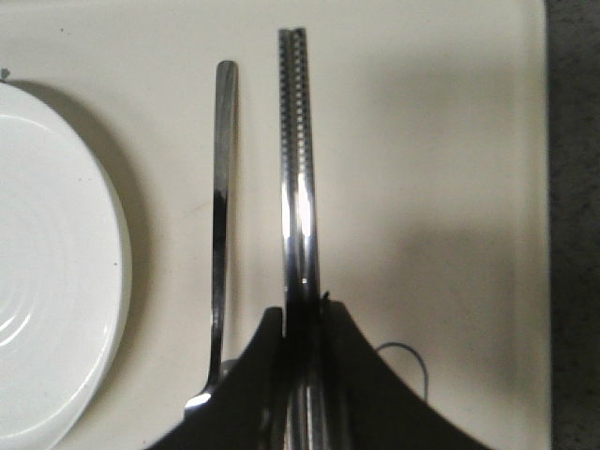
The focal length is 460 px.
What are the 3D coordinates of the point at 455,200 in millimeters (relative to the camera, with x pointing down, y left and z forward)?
(-5, -62, 182)

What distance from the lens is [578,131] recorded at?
0.573ft

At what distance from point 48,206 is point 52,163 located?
21 mm

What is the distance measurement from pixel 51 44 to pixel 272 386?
221mm

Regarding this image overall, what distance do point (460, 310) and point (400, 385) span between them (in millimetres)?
111

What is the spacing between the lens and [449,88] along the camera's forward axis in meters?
0.185

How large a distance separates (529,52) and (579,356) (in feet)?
0.376

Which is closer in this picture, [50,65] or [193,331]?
[193,331]

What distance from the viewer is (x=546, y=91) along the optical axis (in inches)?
6.99

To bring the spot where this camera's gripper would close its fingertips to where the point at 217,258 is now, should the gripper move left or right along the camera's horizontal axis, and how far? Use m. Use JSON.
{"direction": "left", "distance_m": 0.037}

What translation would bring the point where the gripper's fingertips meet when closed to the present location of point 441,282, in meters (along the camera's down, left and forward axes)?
(-0.005, -0.053, 0.064)

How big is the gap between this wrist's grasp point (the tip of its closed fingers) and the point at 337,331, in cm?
2.2

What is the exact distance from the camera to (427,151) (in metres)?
0.185

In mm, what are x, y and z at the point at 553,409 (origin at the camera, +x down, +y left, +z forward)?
(71, -93, 169)

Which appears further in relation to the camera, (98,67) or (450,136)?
(98,67)

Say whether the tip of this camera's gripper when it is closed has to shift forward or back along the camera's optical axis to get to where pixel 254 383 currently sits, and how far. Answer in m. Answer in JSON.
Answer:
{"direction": "back", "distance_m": 0.037}

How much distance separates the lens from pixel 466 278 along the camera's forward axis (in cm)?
17.8

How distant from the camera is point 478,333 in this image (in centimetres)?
17.6

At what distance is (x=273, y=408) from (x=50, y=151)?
7.71 inches

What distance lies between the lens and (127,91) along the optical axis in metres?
0.218

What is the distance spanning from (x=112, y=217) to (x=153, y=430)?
9.4 cm

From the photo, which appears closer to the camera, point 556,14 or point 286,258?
point 286,258

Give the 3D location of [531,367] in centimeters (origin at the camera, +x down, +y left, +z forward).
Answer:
(5.6, -8.6, 17.1)

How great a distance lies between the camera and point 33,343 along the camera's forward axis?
0.219 m

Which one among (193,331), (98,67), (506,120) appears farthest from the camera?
(98,67)

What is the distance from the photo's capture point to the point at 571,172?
0.174m

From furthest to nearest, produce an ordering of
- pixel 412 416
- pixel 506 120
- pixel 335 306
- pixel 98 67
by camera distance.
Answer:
pixel 98 67 > pixel 506 120 > pixel 335 306 > pixel 412 416
